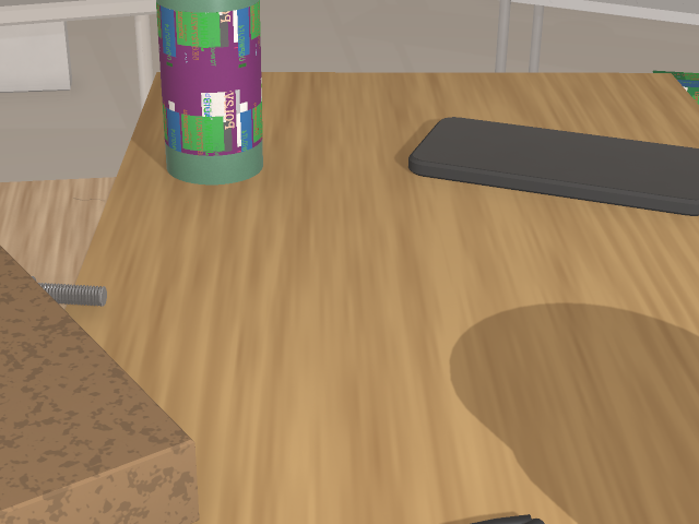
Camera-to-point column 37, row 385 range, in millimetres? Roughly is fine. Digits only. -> 350
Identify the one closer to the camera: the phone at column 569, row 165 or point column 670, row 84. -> phone at column 569, row 165
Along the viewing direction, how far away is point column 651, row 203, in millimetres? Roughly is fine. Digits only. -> 538
